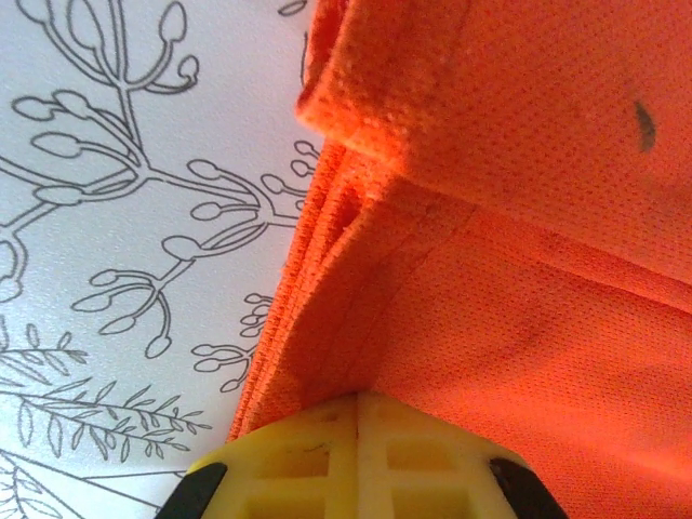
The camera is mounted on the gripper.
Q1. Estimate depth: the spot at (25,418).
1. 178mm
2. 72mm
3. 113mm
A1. 2

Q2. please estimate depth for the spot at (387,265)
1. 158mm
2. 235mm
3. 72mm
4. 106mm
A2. 3

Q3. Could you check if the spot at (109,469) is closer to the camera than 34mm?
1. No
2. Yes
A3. 1

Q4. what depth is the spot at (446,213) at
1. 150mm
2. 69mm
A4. 2

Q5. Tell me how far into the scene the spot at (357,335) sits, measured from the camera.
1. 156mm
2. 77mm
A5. 2

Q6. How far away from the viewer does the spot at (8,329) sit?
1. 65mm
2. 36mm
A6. 1

